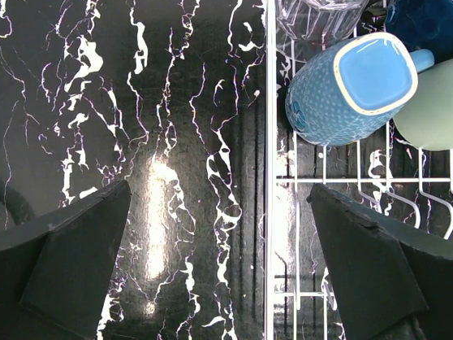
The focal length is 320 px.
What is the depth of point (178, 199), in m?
0.320
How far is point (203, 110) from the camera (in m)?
0.320
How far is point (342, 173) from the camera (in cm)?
32.0
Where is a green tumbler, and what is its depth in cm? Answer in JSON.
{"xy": [443, 116], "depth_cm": 23.6}
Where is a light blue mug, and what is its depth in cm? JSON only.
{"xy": [352, 87], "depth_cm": 19.7}
